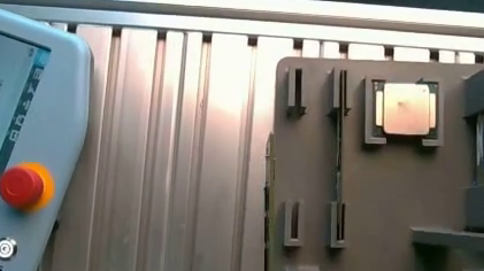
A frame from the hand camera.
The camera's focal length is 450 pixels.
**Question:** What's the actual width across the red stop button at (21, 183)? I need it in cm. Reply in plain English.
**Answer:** I'd say 3.1 cm.

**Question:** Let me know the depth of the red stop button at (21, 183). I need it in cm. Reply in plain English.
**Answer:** The red stop button at (21, 183) sits about 32.6 cm away.

